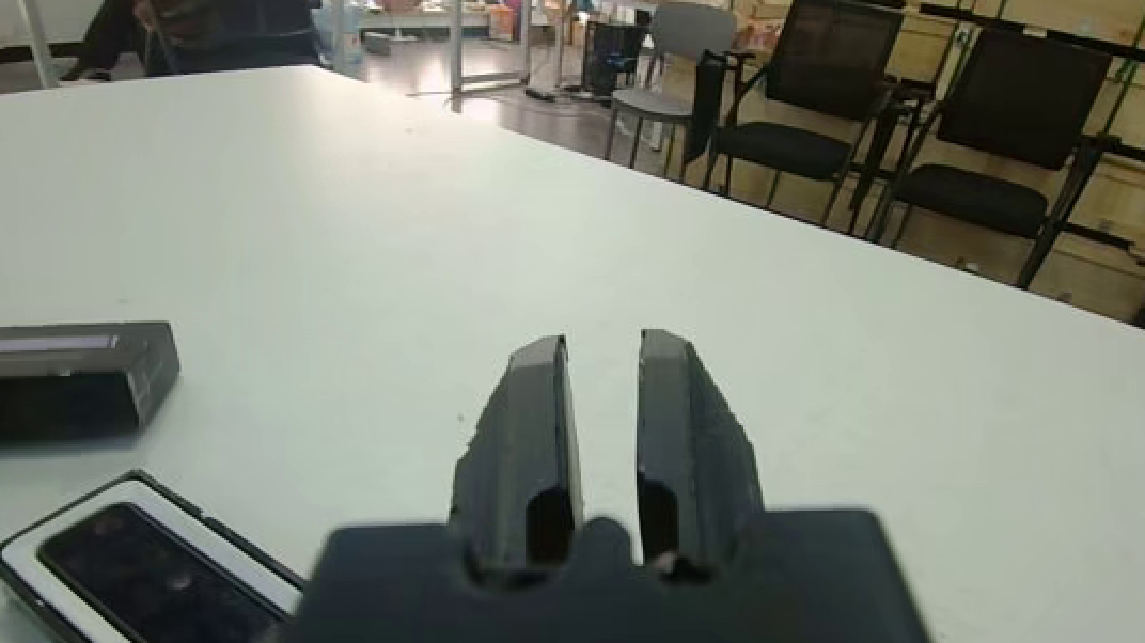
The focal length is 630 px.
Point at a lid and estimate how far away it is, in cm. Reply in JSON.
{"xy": [30, 381], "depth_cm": 23.2}
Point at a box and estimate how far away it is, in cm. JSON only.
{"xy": [127, 582], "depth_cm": 18.4}
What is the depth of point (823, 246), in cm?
54.8
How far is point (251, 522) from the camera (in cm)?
23.2
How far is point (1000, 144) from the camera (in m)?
2.194
